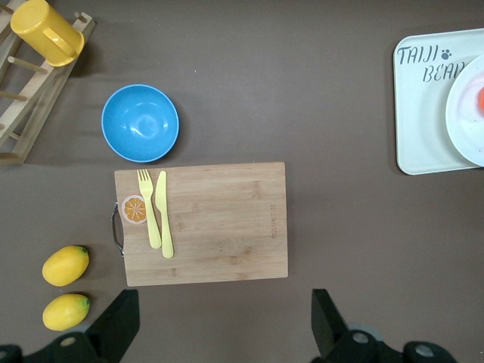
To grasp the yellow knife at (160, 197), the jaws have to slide left.
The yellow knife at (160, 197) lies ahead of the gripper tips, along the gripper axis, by 403 mm.
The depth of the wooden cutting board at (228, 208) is 576 mm.
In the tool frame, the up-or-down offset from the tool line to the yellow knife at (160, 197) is 3 mm up.
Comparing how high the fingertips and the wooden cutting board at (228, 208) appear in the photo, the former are lower.
